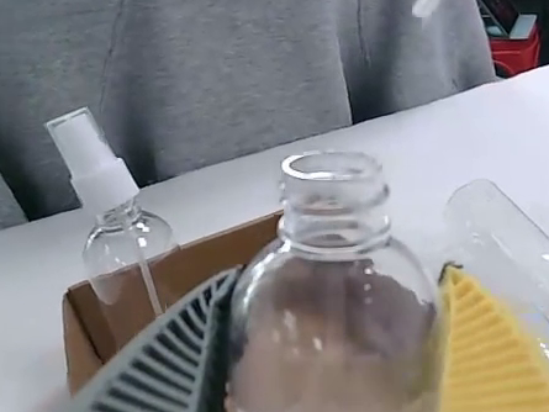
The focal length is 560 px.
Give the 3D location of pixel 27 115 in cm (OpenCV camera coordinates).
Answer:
(-22.1, -8.2, 51.3)

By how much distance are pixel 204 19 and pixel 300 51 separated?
9.7 cm

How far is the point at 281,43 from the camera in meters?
0.526

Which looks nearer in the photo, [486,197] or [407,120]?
[486,197]

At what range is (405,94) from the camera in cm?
56.3

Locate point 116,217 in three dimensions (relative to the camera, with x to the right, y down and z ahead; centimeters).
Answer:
(-7.4, 0.5, 26.6)

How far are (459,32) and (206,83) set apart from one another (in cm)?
25.9

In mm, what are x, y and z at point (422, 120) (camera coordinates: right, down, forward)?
(148, -86, 546)

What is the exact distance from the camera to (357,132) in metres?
0.559

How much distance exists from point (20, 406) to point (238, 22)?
34.8 cm

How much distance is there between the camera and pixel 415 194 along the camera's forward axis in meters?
0.443

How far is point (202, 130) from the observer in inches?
21.93

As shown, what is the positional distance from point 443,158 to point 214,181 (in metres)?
0.218

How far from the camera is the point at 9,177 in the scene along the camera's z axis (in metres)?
0.553

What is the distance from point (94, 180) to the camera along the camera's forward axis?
0.256 metres

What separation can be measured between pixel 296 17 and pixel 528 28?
52.34 inches

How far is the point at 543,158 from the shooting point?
434 millimetres

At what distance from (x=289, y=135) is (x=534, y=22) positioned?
1355mm

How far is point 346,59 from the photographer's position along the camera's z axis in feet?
1.814

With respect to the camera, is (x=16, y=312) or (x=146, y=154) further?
(x=146, y=154)
